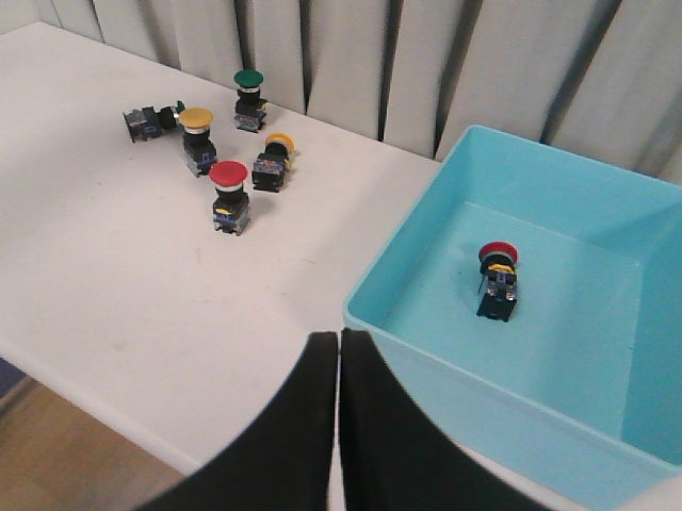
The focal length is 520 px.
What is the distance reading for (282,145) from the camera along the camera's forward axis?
65.0cm

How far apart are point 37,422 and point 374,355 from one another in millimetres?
1287

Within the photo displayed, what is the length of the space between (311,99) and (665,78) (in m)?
0.43

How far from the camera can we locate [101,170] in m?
0.64

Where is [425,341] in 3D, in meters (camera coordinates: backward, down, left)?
(-0.482, 0.090, -0.081)

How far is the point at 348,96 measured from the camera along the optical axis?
70.0cm

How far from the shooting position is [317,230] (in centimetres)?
58.8

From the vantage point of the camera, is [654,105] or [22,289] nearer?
[22,289]

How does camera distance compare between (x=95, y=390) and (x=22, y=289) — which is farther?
(x=22, y=289)

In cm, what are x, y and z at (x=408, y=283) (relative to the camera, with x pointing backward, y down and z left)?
(-52.9, 4.1, -7.2)

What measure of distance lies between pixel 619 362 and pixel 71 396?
47.7 centimetres

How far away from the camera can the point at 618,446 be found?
1.039 ft

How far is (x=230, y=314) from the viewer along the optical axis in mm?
496

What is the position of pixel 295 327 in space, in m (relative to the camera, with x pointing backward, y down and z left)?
(-0.490, 0.079, 0.039)

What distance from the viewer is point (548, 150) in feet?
1.81

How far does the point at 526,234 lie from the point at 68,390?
0.48 meters

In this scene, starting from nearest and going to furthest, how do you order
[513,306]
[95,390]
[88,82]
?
[95,390] < [513,306] < [88,82]

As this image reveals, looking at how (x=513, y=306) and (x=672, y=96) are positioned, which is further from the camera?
(x=672, y=96)

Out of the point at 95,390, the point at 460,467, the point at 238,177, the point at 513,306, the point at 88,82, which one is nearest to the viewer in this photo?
the point at 460,467

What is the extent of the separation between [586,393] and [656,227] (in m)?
0.20

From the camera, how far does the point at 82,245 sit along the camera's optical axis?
54.8cm

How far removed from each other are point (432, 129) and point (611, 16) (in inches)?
8.93

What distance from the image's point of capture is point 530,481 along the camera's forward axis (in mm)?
399
